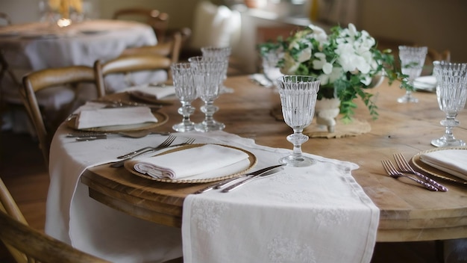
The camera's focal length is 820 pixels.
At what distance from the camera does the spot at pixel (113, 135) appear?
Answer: 6.2 feet
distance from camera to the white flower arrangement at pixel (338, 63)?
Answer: 6.2 feet
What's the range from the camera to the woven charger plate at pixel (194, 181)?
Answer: 5.2 feet
